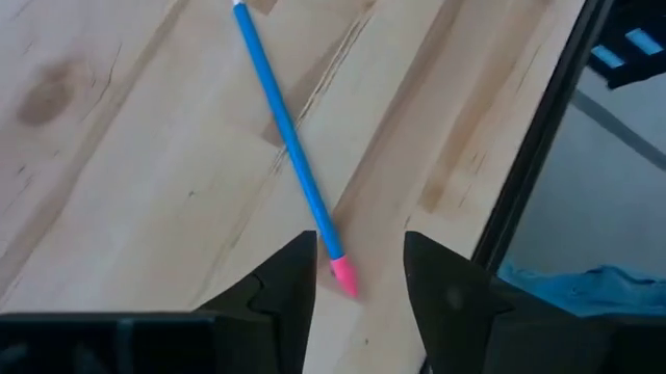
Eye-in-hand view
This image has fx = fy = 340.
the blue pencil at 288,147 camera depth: 0.188 metres
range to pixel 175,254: 0.175 metres
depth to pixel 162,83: 0.177 metres
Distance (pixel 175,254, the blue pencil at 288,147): 0.082 metres
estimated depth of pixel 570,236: 1.273 metres
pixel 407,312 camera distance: 0.203 metres
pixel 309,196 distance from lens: 0.188 metres
